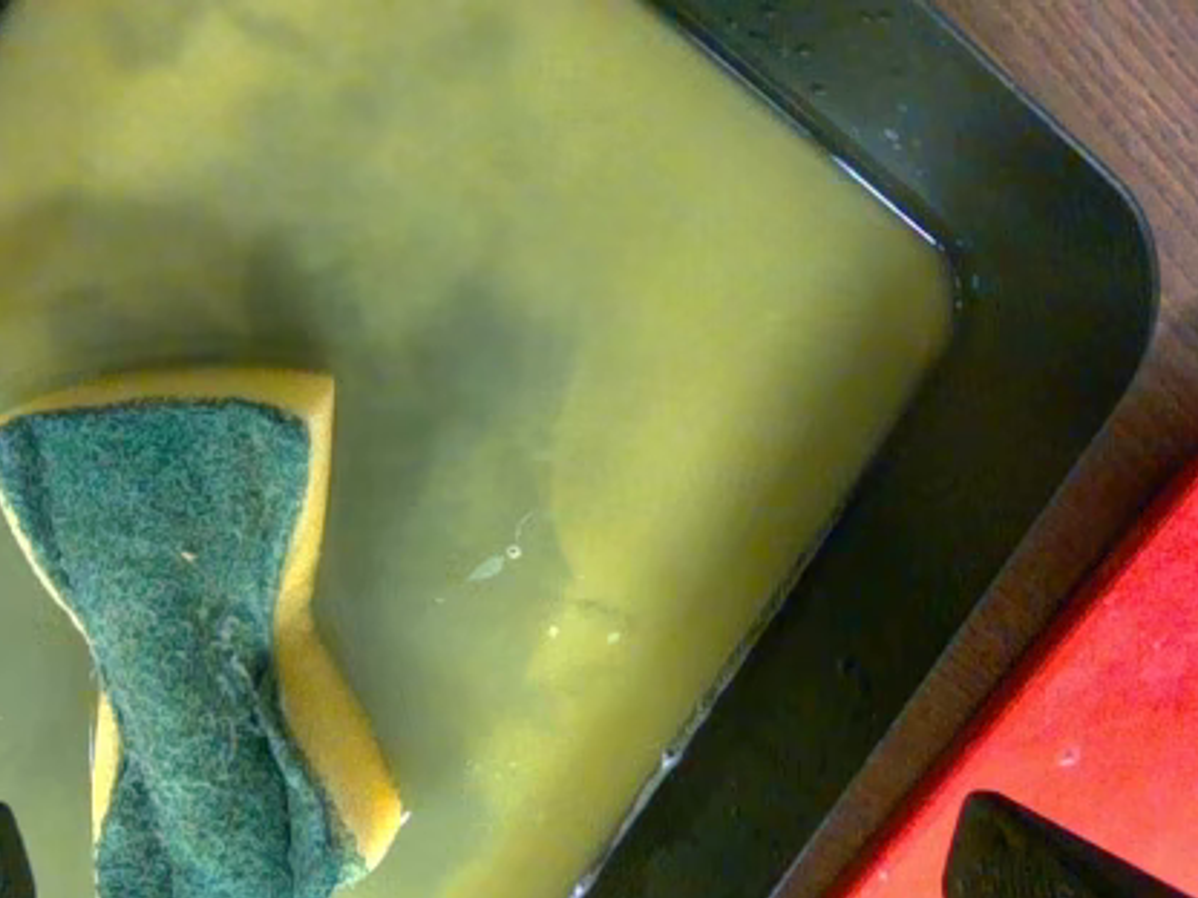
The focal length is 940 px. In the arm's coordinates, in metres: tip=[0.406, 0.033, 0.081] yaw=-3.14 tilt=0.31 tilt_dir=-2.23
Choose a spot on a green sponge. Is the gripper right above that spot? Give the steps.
Green sponge: at (151, 479)
Spot straight below the gripper: (403, 598)
Offset right in the picture ~ -0.040 m
Offset up in the picture ~ 0.029 m
Picture right, in the arm's axes = (cos(yaw), sin(yaw)) = (cos(-3.14), sin(-3.14)) = (-1.000, -0.002)
Picture up, in the arm's axes = (-sin(yaw), cos(yaw)) = (0.002, -1.000)
Move = offset right * picture right + offset up * picture up = -0.040 * (-1.000, -0.002) + 0.029 * (0.002, -1.000) = (0.040, -0.029) m
New position = tip + move = (0.406, 0.033) + (0.040, -0.029) = (0.446, 0.004) m
Distance to move = sqrt(0.040**2 + (-0.029)**2) = 0.049 m
Lined up (within 0.02 m)? 0.049 >= 0.02, so no
